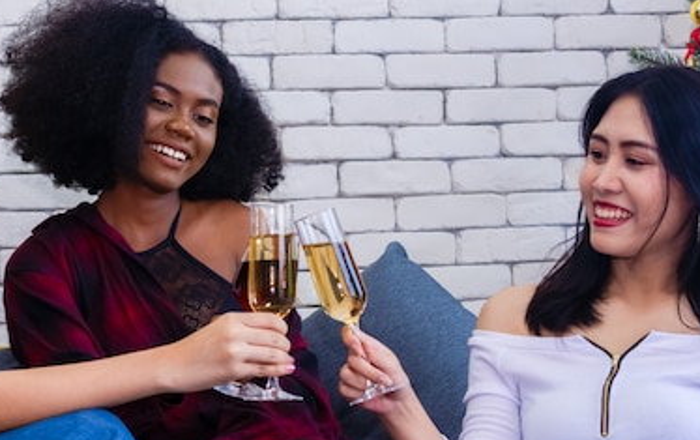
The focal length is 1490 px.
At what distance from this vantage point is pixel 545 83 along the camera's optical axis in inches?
137

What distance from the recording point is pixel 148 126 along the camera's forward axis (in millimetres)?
2435

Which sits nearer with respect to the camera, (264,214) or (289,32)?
(264,214)

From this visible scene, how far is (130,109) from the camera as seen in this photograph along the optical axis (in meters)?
2.43

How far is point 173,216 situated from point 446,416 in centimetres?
57

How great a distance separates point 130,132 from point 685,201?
893 millimetres

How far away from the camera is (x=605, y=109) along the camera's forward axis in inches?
86.5

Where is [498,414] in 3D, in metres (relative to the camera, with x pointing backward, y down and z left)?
(-2.12, 0.28, -0.21)

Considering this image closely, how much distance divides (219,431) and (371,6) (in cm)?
139

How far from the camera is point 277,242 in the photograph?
189 centimetres

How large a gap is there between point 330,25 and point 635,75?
1.31 m

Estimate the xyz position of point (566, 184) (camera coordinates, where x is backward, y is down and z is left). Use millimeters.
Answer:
(-3482, -82, -499)

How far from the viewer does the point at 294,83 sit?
3366 millimetres

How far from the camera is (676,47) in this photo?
3517 mm

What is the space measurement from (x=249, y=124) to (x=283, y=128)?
68 centimetres

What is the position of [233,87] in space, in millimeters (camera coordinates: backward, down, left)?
(-2613, -234, 206)

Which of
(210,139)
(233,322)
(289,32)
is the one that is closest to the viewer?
(233,322)

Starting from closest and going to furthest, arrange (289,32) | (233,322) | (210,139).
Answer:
(233,322), (210,139), (289,32)

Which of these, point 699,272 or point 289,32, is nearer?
point 699,272

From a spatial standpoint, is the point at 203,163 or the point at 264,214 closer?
the point at 264,214

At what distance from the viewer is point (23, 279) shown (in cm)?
233

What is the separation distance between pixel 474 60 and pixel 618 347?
1450 mm

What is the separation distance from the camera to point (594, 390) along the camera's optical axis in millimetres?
2052
